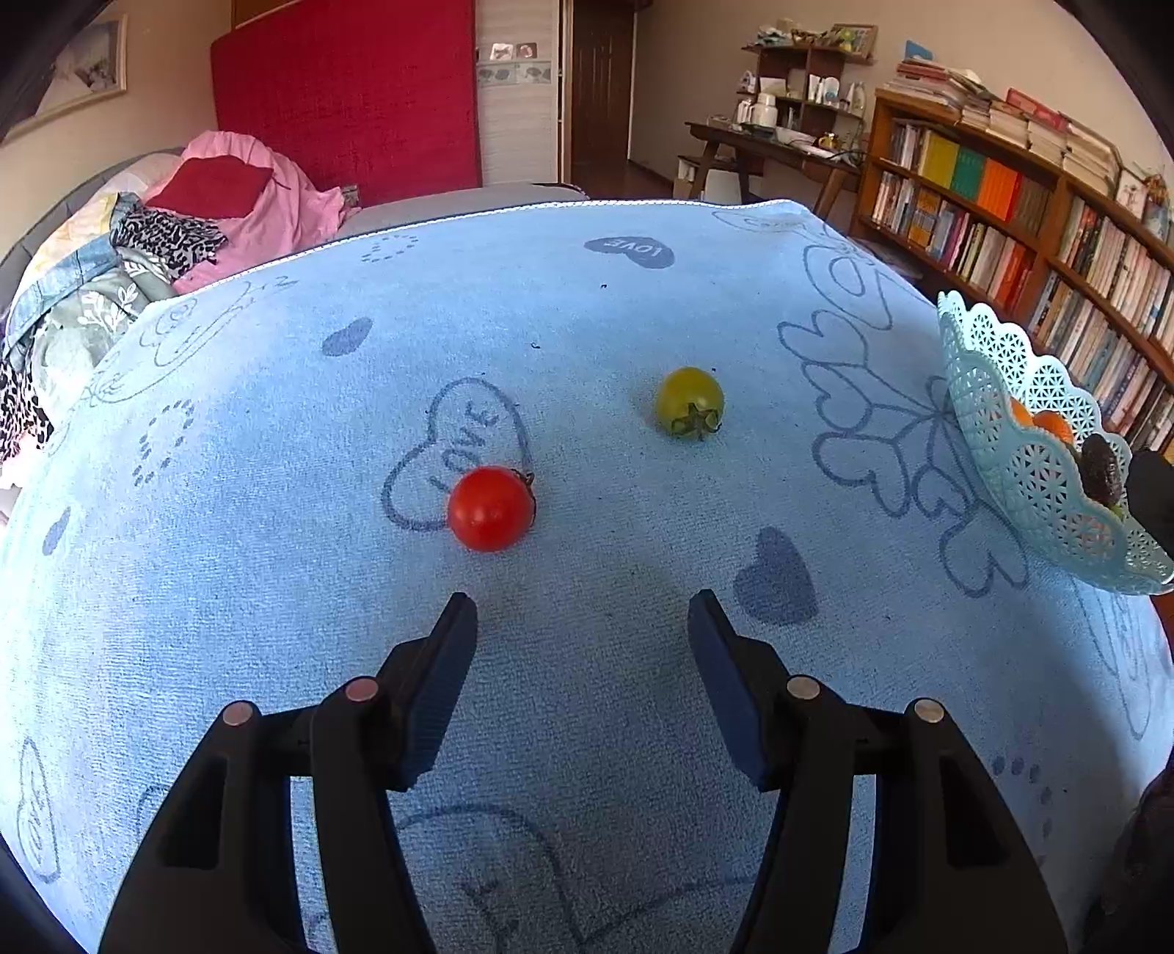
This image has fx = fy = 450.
Fingers open to 39 mm. Is the small red tomato at [491, 505] narrow enough for them?
Yes

For the small red tomato at [491, 505], the stationary target, which direction must the blue cloth at [230, 525] be moved horizontally in the image?
Right

The yellow-green tomato at [690, 402] is the destination. Which way should the blue cloth at [230, 525] be pushed: left or right?
Right

is a 50 mm opening between the fingers too small for the yellow-green tomato at [690, 402]?
No

